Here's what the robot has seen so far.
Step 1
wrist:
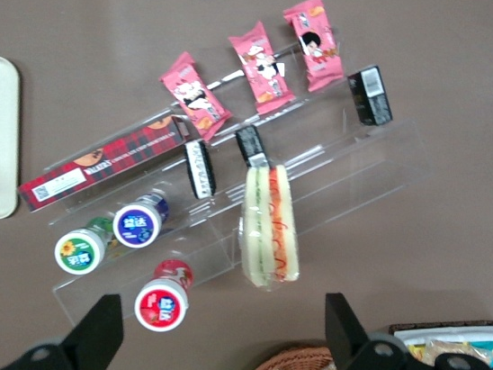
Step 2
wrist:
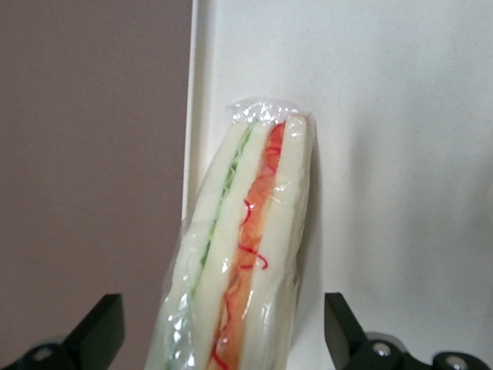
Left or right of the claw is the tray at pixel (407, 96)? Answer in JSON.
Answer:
{"result": "right"}
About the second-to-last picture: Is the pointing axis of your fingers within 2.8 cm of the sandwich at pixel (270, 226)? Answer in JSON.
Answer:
{"result": false}
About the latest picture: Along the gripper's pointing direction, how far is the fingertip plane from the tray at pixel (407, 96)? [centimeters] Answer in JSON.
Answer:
{"result_cm": 3.3}
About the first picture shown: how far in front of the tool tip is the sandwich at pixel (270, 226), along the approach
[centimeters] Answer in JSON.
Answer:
{"result_cm": 22.2}
